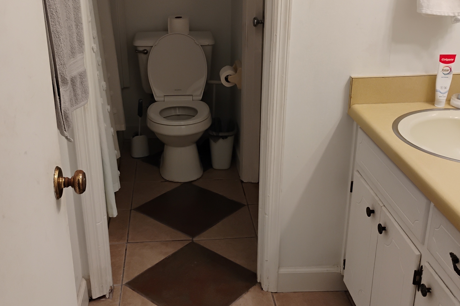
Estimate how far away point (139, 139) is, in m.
3.250
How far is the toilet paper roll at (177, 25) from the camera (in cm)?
323.9
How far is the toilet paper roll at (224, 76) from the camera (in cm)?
301.3
